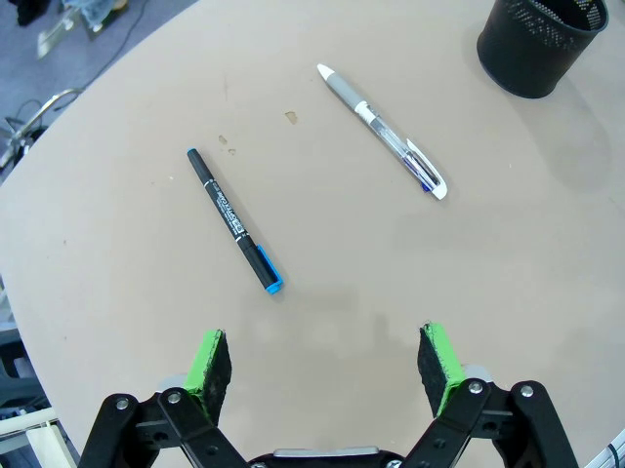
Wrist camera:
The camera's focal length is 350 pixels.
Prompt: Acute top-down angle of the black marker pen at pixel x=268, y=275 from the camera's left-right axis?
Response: 57 degrees.

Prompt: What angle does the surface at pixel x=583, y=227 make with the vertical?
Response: 90 degrees.

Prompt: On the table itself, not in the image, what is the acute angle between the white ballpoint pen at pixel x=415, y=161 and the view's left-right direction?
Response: 52 degrees.

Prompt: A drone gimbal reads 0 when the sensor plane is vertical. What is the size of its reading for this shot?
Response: 78 degrees.

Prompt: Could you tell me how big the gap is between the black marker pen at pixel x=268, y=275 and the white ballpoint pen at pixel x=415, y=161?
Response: 11.4 cm.

